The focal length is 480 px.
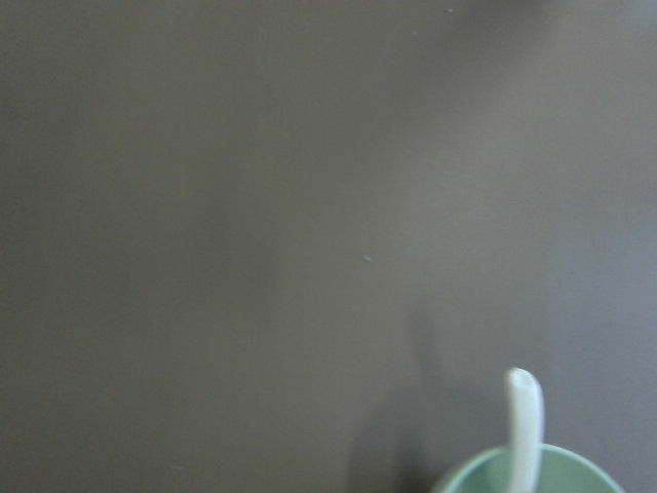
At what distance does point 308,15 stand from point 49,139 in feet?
0.674

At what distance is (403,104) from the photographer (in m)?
0.365

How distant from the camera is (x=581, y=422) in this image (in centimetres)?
32.0

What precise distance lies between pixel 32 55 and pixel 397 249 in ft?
0.873

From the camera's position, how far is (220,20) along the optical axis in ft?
1.130

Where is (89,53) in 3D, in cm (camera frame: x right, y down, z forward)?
(-15.6, -12.8, 31.1)

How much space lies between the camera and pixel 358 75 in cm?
36.2

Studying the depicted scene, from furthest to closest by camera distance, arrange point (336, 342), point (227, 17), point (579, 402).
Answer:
point (227, 17)
point (579, 402)
point (336, 342)

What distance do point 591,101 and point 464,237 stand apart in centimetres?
19.8

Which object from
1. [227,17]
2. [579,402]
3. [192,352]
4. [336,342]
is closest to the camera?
[192,352]

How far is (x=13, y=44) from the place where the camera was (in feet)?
0.986

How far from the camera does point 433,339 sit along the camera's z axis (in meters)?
0.309

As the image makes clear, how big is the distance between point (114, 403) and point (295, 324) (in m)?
0.108

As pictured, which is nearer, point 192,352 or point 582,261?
point 192,352

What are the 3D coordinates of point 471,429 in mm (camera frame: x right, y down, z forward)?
(88, 112, 296)

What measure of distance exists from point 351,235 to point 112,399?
6.76 inches

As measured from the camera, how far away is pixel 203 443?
0.855ft

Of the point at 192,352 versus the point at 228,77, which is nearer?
the point at 192,352

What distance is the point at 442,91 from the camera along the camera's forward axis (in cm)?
37.9

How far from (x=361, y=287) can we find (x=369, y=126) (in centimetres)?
12.1

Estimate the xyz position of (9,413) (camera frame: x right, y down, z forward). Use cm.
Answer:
(-16.4, 8.4, 24.3)

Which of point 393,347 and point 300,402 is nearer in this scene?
point 300,402

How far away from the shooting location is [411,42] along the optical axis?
386mm
